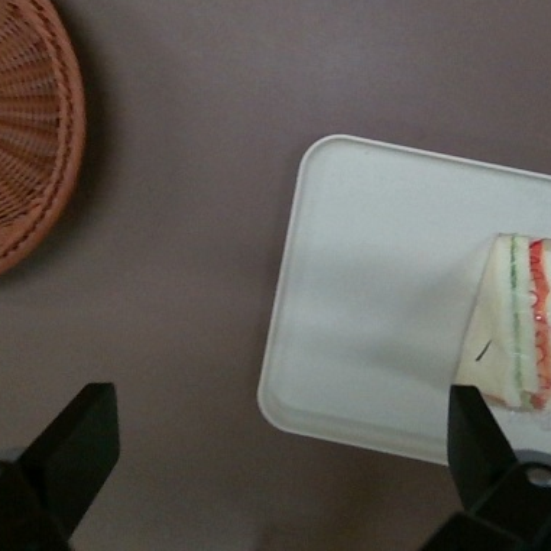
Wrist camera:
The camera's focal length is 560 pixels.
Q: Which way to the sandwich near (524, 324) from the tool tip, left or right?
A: right
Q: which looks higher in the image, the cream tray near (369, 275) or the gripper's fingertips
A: the cream tray near (369, 275)
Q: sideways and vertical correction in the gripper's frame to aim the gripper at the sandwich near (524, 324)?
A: 17.0 centimetres to the right, 8.5 centimetres down
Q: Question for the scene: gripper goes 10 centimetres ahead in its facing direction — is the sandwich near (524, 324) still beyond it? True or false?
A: true
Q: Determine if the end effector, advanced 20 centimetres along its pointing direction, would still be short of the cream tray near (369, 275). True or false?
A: true
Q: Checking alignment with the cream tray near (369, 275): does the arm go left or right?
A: right
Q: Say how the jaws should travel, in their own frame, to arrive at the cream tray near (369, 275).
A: 4.8 centimetres to the right, 5.5 centimetres down, 31.4 centimetres forward
